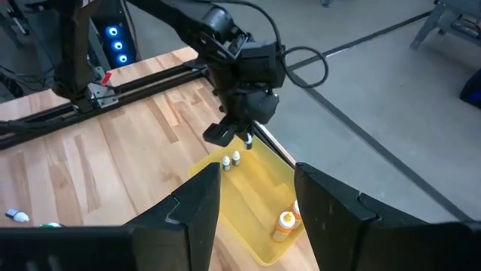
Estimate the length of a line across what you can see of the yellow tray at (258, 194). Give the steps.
True size ≈ 20.4 cm
Edges: (223, 223), (287, 164)
Size in pixels = √((287 − 223)² + (223 − 164)²) = 87 px
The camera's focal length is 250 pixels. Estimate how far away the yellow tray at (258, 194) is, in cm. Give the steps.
Depth = focal length × true size ÷ size in pixels = 250 × 20.4 ÷ 87 = 58.6 cm
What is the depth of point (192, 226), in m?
0.063
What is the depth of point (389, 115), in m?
1.982
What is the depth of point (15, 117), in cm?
67.5
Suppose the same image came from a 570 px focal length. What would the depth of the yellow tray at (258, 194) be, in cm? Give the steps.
Depth = focal length × true size ÷ size in pixels = 570 × 20.4 ÷ 87 = 133.7 cm
